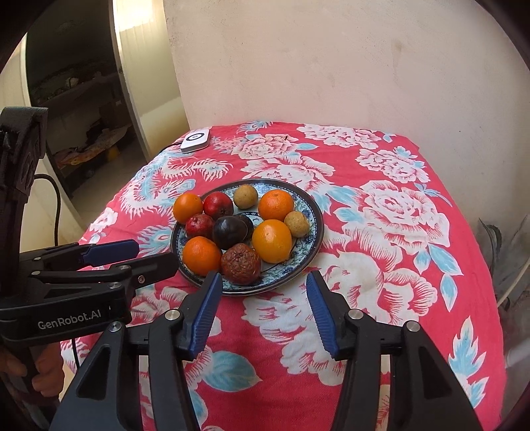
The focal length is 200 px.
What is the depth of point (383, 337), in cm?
6.5
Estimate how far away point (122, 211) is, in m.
0.27
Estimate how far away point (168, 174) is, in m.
0.32
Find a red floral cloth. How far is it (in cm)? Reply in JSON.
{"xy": [400, 252], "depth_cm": 16.1}
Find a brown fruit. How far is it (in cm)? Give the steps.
Pixel: (240, 261)
Edges: (228, 250), (254, 281)
Apparent size = sqrt((254 - 228)^2 + (281 - 250)^2) = 40 px
Real size ≈ 3.0 cm
Depth = focal length * real size / apparent size = 200 * 3.0 / 40 = 15.0 cm
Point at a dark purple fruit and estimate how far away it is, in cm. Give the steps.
Pixel: (231, 229)
Edges: (212, 239), (244, 222)
Apparent size = sqrt((244 - 212)^2 + (239 - 222)^2) = 36 px
Real size ≈ 2.9 cm
Depth = focal length * real size / apparent size = 200 * 2.9 / 36 = 16.1 cm
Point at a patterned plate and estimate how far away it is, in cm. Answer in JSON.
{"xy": [306, 247], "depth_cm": 17.2}
